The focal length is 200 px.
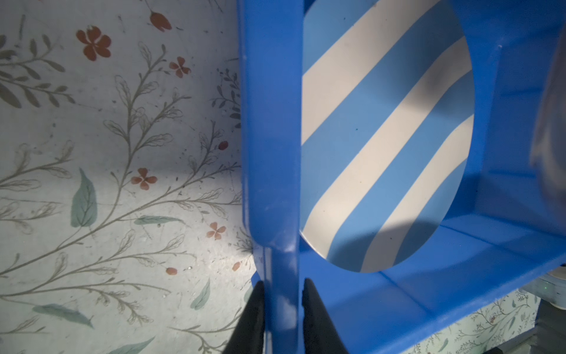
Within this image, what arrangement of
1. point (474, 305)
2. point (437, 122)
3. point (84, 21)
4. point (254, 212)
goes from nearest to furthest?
point (254, 212) → point (84, 21) → point (474, 305) → point (437, 122)

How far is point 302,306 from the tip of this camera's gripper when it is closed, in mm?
14

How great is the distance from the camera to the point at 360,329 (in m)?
0.114

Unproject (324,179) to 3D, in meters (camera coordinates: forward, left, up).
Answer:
(0.133, -0.028, -0.002)

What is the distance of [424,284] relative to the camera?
5.85 inches

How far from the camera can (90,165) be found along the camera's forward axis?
0.126 m

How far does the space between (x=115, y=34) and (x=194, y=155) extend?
0.080 meters

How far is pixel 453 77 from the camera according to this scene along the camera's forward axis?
16.8 centimetres

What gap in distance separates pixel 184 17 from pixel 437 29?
185 mm

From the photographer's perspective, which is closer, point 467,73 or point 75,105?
point 75,105

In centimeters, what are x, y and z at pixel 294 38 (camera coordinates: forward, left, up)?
(6.4, -0.4, 4.2)

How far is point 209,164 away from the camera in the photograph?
0.152m

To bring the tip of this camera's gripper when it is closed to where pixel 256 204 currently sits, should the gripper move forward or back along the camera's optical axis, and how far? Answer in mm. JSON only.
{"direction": "back", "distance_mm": 25}

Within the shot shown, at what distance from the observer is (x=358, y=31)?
0.126m

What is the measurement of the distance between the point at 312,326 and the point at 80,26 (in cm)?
18.6

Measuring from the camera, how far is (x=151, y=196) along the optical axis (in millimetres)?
141

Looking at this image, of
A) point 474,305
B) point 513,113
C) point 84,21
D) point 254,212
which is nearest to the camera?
point 254,212

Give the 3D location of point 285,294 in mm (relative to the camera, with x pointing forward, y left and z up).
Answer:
(78, -1, -43)

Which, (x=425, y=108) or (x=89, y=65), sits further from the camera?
(x=425, y=108)

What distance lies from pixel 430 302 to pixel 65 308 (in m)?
0.244

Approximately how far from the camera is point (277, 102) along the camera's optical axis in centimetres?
6.5

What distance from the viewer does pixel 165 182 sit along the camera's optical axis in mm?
143

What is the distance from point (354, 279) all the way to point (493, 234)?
199 millimetres

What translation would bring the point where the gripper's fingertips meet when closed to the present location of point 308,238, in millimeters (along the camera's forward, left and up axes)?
(39, -18, 12)

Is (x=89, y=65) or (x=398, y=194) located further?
(x=398, y=194)

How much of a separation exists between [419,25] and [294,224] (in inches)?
6.60

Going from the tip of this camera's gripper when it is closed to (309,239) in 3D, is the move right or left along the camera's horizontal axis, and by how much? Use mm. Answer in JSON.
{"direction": "right", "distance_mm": 18}
